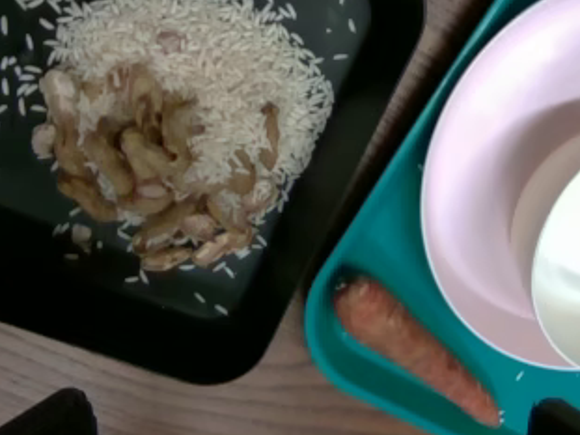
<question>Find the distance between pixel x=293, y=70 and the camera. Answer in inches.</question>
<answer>9.9 in</answer>
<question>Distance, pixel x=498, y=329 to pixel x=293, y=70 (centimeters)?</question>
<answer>15.8 cm</answer>
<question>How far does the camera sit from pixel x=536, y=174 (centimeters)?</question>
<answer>27.2 cm</answer>
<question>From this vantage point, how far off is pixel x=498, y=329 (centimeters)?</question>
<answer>29.2 cm</answer>
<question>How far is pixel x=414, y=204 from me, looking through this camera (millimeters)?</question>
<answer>279 mm</answer>
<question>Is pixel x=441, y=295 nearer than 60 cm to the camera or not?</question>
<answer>yep</answer>
